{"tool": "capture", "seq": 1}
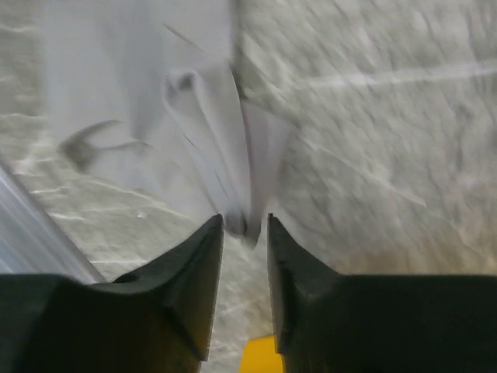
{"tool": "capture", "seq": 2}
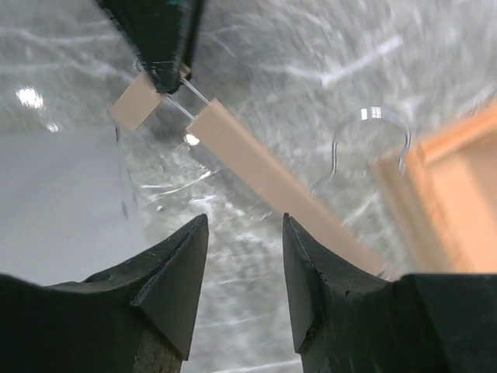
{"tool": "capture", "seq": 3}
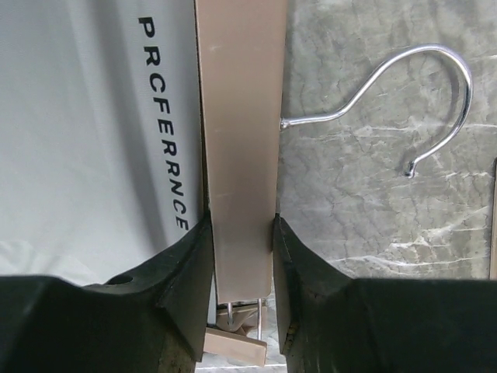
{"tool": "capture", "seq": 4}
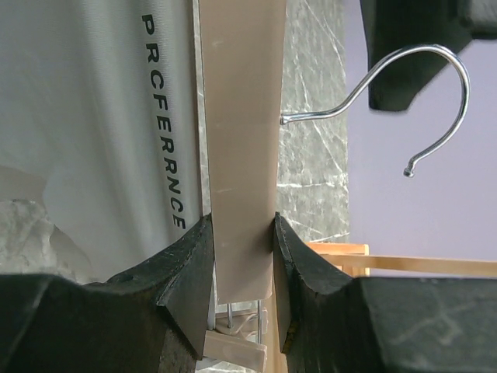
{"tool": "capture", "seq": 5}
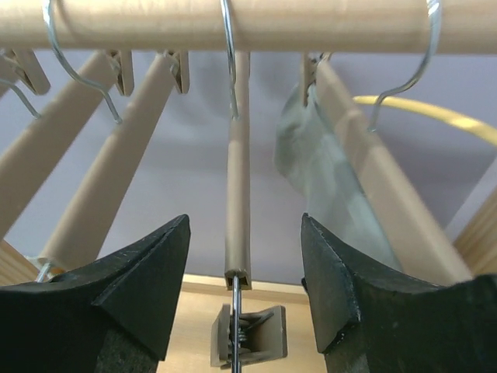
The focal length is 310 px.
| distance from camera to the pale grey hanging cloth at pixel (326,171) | 21 cm. |
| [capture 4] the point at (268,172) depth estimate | 12 cm. |
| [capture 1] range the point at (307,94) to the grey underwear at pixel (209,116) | 6 cm. |
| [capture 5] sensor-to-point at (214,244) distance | 57 cm. |
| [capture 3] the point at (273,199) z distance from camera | 13 cm. |
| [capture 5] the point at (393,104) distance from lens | 22 cm. |
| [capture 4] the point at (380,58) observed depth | 13 cm. |
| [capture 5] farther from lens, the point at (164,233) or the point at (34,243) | The point at (34,243). |
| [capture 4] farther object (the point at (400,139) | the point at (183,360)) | The point at (400,139). |
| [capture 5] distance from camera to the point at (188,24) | 12 cm. |
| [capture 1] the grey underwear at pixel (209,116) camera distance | 18 cm. |
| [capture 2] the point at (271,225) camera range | 27 cm. |
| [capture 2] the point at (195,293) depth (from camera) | 12 cm. |
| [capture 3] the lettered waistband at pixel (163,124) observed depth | 12 cm. |
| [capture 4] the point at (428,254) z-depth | 53 cm. |
